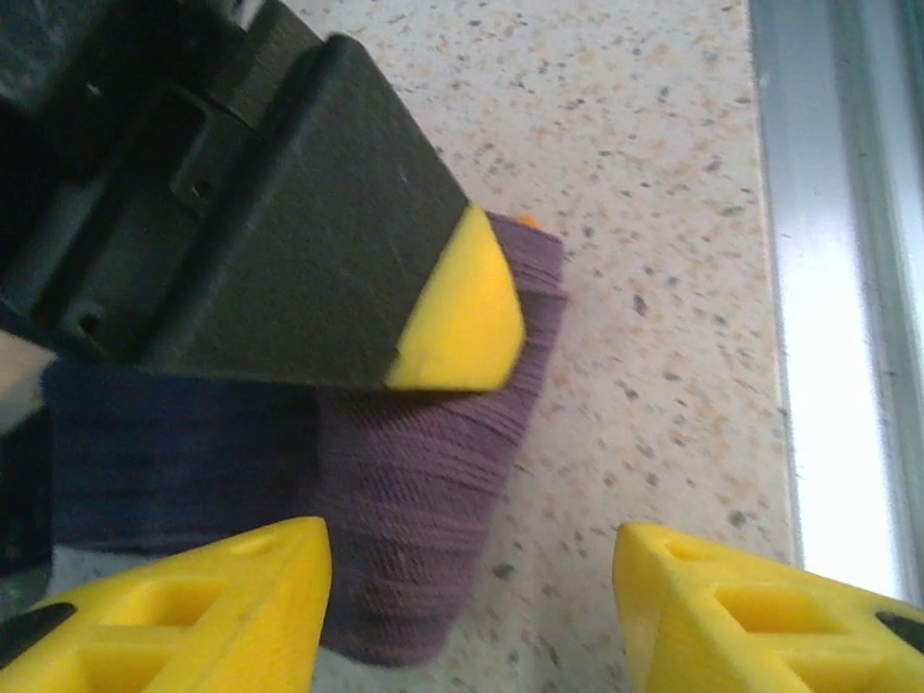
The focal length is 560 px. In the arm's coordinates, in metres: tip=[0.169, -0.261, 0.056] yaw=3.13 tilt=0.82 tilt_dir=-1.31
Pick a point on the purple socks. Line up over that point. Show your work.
Purple socks: pixel (419, 477)
Where the gripper would land: (524, 545)
Gap right in the image ≈ -0.013 m
Gap up in the image ≈ 0.013 m
Image right, in the arm's axes = (cos(yaw), sin(yaw)) = (cos(3.13), sin(3.13)) = (-1.000, 0.012)
Image up, in the arm's axes = (-sin(yaw), cos(yaw)) = (-0.012, -1.000)
Move = gap right × image right + gap up × image up = -0.013 × (-1.000, 0.012) + 0.013 × (-0.012, -1.000) = (0.013, -0.013) m
Target = tip + move = (0.169, -0.261) + (0.013, -0.013) = (0.182, -0.274) m
Length of the move = √(0.013² + (-0.013)²) = 0.018 m
Lined up before moving (within 0.02 m)? 0.018 < 0.02, so yes
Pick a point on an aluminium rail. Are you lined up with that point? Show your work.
Aluminium rail: pixel (845, 288)
Where the gripper would land: (524, 545)
Gap right in the image ≈ 0.077 m
Gap up in the image ≈ 0.056 m
Image right, in the arm's axes = (cos(yaw), sin(yaw)) = (cos(3.13), sin(3.13)) = (-1.000, 0.012)
Image up, in the arm's axes = (-sin(yaw), cos(yaw)) = (-0.012, -1.000)
Move = gap right × image right + gap up × image up = 0.077 × (-1.000, 0.012) + 0.056 × (-0.012, -1.000) = (-0.078, -0.055) m
Target = tip + move = (0.169, -0.261) + (-0.078, -0.055) = (0.091, -0.316) m
Length of the move = √((-0.078)² + (-0.055)²) = 0.095 m
Lined up (within 0.02 m)? 0.095 ≥ 0.02, so no
